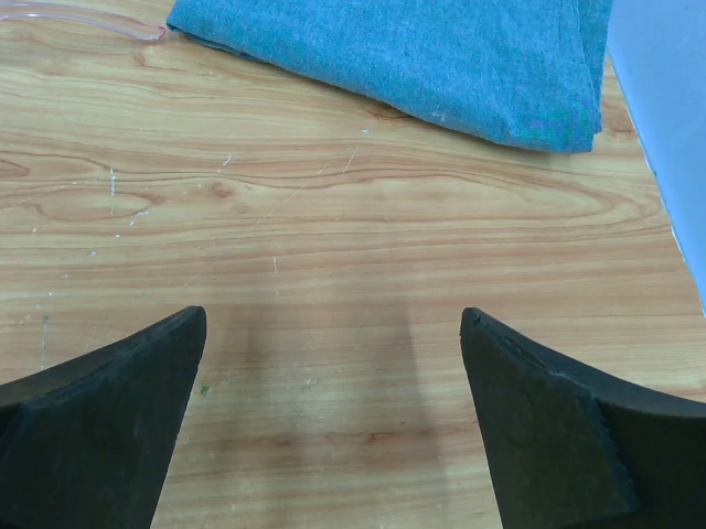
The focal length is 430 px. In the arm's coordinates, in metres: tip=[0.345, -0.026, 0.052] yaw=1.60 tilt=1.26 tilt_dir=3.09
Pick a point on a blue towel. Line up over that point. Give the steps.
Blue towel: at (505, 72)
Spot straight below the gripper: (313, 341)
Offset right in the picture ≈ 0.099 m
Offset up in the picture ≈ 0.151 m
Picture right, in the arm's axes = (cos(yaw), sin(yaw)) = (cos(1.60), sin(1.60)) = (-0.029, 1.000)
Picture up, in the arm's axes = (-sin(yaw), cos(yaw)) = (-1.000, -0.029)
Move = offset right × picture right + offset up × picture up = 0.099 × (-0.029, 1.000) + 0.151 × (-1.000, -0.029) = (-0.154, 0.095) m
Target = tip + move = (0.345, -0.026) + (-0.154, 0.095) = (0.191, 0.069) m
Length of the move = √((-0.154)² + 0.095²) = 0.181 m
Lined up before the move (within 0.02 m)? 0.181 ≥ 0.02, so no
